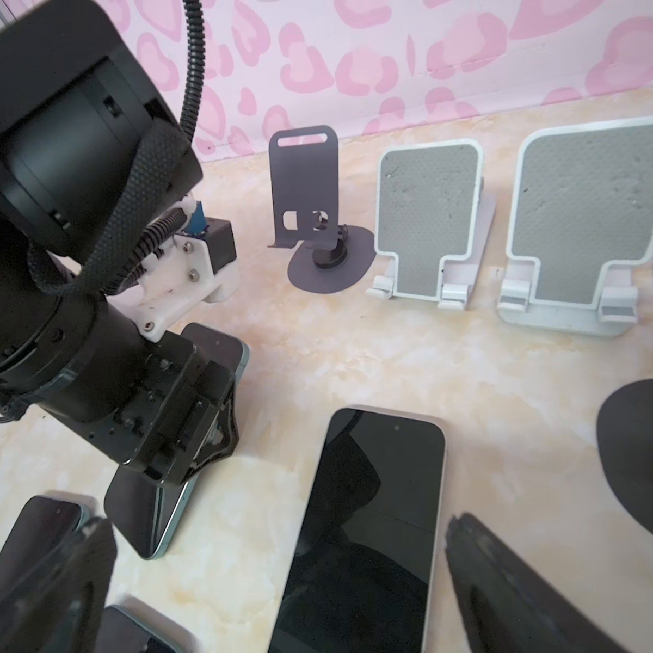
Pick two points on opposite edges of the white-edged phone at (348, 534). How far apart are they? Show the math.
Actual span ~ 7.1 cm
Endpoints: (300, 529), (434, 545)
Apparent span = sqrt((434 - 300)**2 + (545 - 529)**2) = 135 px
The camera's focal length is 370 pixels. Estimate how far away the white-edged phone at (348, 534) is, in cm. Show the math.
Distance = focal length * actual span / apparent span = 370 * 7.1 / 135 = 19.5 cm
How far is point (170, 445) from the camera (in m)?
0.18
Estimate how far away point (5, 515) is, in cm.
31.1
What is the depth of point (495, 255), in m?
0.28
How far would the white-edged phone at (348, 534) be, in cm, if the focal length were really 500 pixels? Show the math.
Distance = focal length * actual span / apparent span = 500 * 7.1 / 135 = 26.3 cm
